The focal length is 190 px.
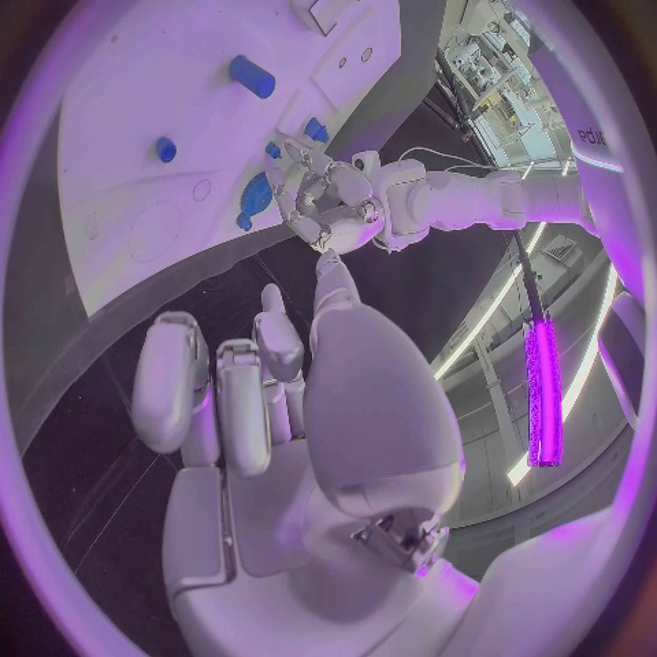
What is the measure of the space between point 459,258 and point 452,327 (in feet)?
1.14

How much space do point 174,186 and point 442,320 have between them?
1215 mm

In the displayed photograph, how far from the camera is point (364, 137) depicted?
1.273 feet

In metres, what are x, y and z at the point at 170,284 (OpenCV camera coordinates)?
(-0.228, -0.053, 0.219)

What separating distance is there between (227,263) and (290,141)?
22.7cm

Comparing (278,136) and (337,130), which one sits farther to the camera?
(337,130)

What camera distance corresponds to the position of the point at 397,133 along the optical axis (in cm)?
52.8

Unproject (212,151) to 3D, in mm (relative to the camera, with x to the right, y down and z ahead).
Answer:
(-106, -137, 128)

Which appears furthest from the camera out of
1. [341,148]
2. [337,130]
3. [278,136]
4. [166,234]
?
[341,148]

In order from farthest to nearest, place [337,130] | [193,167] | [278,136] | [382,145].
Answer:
[382,145] → [337,130] → [278,136] → [193,167]

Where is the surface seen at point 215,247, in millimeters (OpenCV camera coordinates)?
(-178, -108, 268)

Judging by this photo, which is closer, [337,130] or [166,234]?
[166,234]

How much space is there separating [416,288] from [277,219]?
0.82 m

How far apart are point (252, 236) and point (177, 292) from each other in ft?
0.58

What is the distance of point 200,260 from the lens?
25.5 cm

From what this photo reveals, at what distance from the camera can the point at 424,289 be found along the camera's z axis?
0.92m

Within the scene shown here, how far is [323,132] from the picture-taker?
0.22m

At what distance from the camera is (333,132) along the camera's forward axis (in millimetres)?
266

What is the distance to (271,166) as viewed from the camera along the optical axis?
22.9 centimetres

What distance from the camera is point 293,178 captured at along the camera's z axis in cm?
30.2

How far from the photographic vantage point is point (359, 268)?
3.087 ft

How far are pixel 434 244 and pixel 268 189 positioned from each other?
0.90m

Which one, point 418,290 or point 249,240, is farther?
point 418,290
